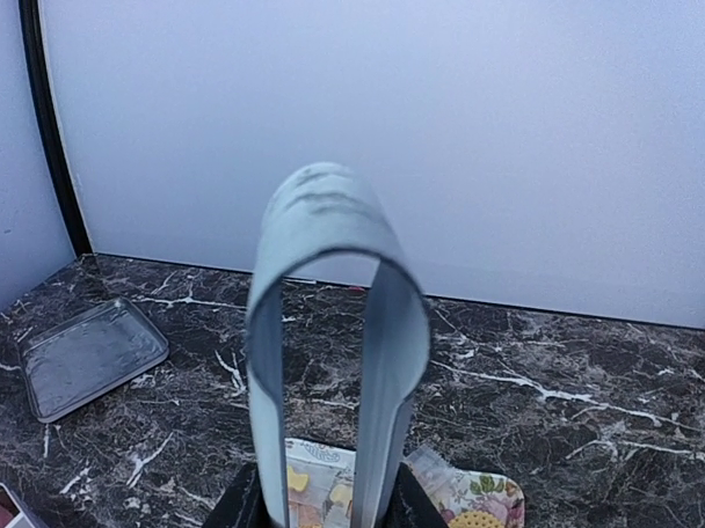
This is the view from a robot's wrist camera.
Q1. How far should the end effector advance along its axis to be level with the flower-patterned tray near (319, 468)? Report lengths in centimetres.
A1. 13.6 cm

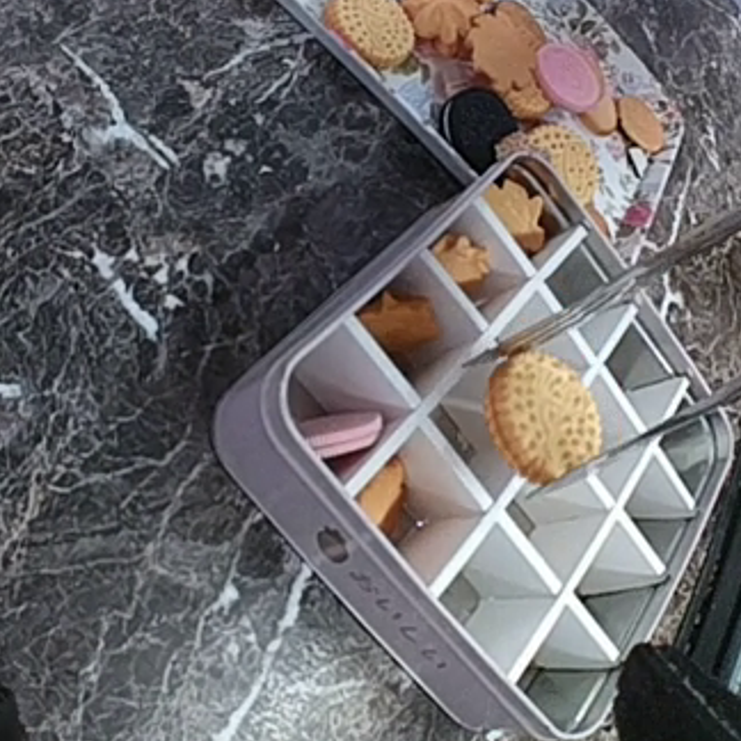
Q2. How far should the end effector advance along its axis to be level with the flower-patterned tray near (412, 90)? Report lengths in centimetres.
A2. 33.2 cm

